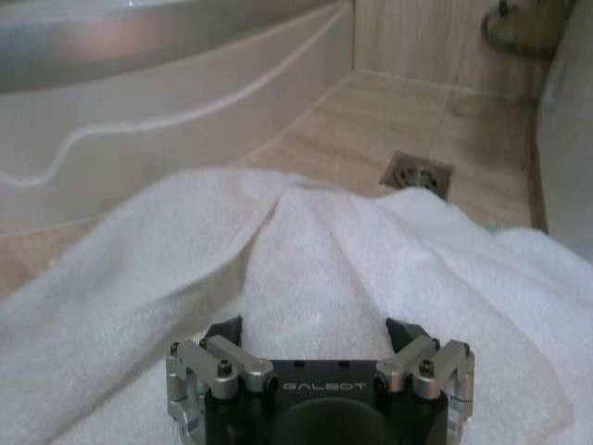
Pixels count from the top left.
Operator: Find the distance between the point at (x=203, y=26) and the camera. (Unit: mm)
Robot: 489
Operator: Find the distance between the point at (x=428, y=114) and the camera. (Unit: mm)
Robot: 734
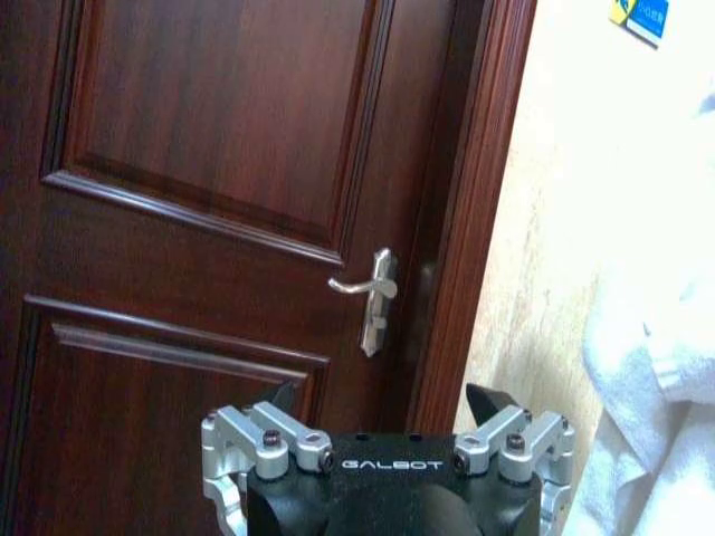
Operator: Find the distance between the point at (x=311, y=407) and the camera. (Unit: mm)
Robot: 691
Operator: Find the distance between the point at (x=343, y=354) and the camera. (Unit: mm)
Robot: 692
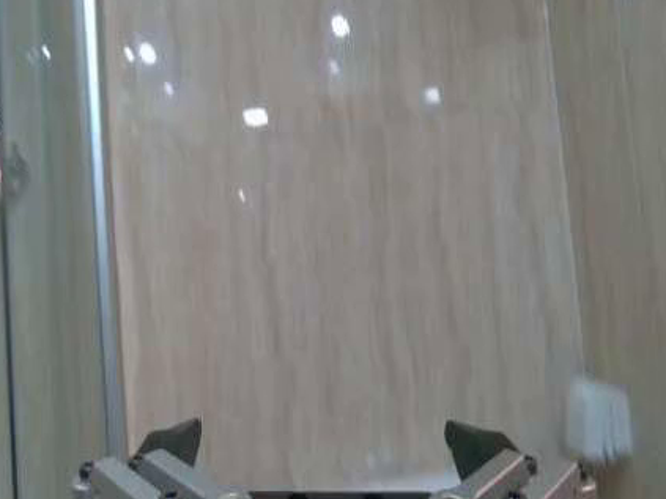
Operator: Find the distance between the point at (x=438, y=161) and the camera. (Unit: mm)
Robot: 1314
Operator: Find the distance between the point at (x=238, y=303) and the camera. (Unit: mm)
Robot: 1246
